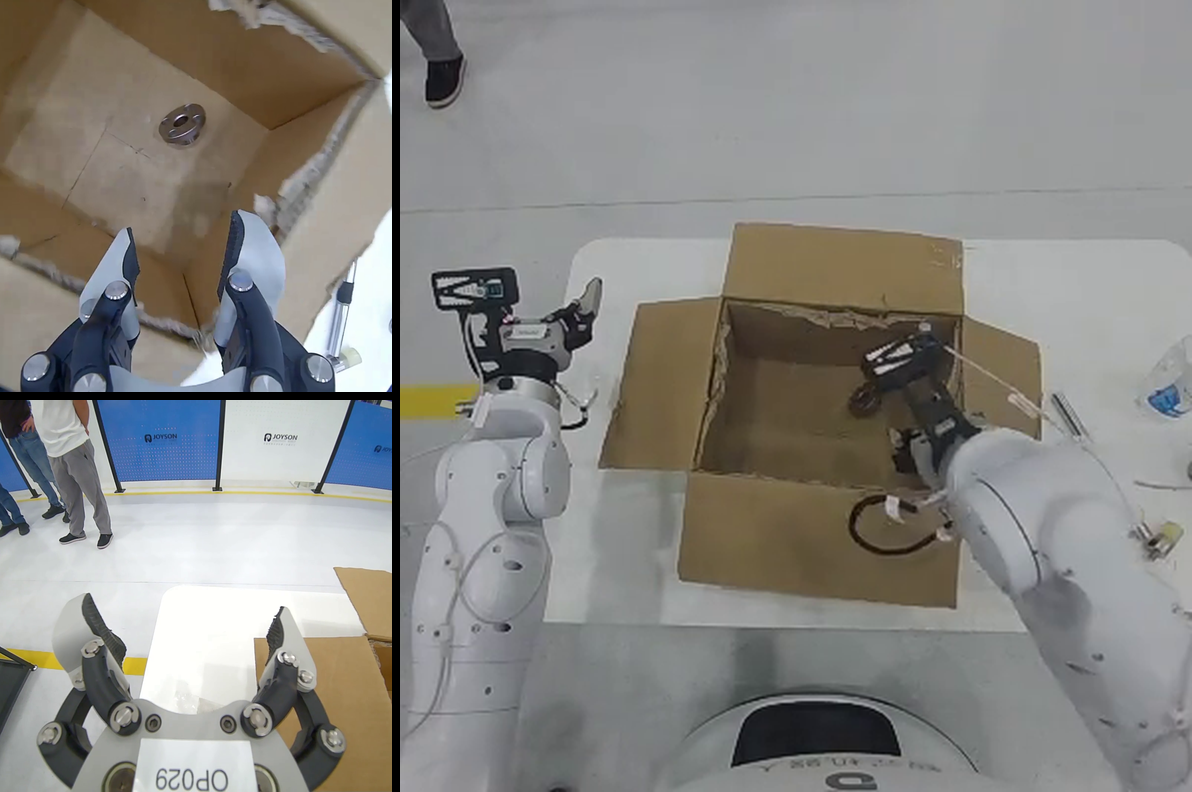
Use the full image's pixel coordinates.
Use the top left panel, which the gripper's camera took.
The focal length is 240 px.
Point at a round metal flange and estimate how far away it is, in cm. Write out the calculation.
Location: (183, 125)
Edge pixels: (162, 140), (205, 112)
Size in the image = √((205 - 162)² + (140 - 112)²) = 51 px
True size ≈ 6.2 cm
Depth = focal length × true size / size in the image = 240 × 6.2 / 51 = 29.2 cm
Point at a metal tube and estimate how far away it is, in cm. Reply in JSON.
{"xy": [342, 310], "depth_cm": 36.9}
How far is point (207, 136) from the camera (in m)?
0.295
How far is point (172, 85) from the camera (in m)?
0.281
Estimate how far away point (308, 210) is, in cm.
16.7
